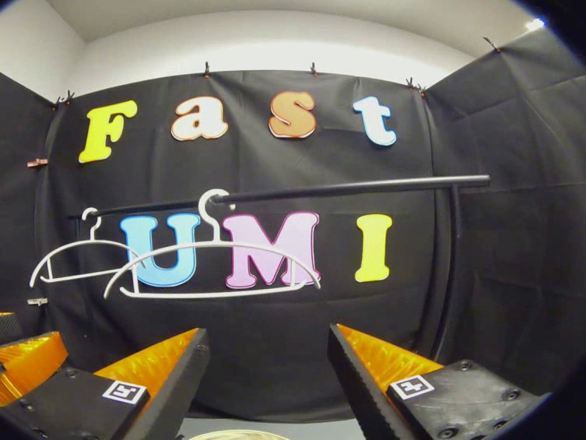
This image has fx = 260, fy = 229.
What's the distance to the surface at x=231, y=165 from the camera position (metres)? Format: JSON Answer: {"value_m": 0.910}
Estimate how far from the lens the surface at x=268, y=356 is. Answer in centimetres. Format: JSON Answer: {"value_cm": 82.6}
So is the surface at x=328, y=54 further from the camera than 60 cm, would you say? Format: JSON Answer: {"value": true}
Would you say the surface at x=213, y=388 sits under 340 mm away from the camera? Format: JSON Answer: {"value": false}
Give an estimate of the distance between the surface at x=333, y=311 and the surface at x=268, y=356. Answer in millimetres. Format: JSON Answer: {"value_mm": 322}
